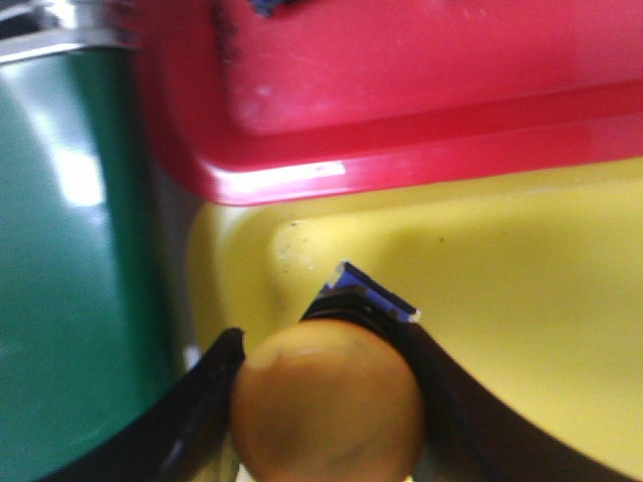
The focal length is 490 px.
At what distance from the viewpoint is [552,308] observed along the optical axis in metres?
0.190

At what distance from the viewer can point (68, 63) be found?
12.5cm

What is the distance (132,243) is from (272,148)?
6.1cm

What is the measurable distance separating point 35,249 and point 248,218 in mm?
62

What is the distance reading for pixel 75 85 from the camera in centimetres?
12.6

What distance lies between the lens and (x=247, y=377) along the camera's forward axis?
0.089 metres

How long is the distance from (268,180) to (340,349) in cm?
8.6

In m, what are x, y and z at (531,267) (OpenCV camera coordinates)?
(0.081, 0.014, 0.188)

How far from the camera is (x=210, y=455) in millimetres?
78

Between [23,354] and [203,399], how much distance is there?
87 mm

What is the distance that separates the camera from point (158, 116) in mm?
158

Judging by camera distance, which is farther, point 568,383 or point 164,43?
point 568,383

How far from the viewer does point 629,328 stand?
188 millimetres

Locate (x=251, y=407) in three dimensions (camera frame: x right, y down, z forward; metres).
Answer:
(-0.012, 0.031, 0.086)

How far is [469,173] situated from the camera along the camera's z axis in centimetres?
15.6

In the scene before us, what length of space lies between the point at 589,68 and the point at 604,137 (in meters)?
0.036

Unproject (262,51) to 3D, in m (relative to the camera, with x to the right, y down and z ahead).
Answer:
(-0.021, -0.066, 0.184)

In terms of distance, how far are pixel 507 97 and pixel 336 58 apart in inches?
2.47

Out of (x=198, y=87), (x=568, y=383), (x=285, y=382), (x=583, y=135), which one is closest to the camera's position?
(x=285, y=382)

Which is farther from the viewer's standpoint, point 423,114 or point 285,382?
point 423,114

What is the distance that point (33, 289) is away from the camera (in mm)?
137

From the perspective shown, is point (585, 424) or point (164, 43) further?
point (585, 424)

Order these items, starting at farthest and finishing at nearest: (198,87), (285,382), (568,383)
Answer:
(568,383)
(198,87)
(285,382)
